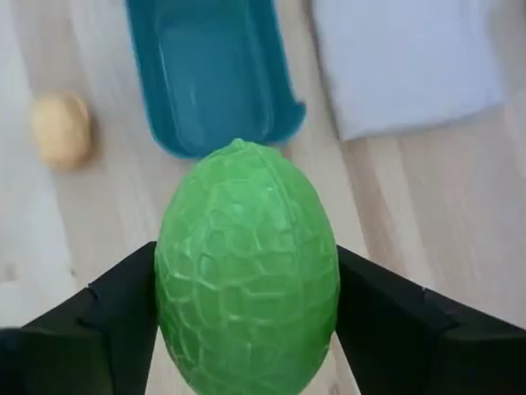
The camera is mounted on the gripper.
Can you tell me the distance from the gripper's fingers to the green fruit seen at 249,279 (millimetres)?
34 mm from the fingertips.
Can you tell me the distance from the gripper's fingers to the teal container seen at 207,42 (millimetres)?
234 mm from the fingertips.
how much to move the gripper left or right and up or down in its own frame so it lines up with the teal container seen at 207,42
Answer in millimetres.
The gripper should go 18 mm to the left and 79 mm up.
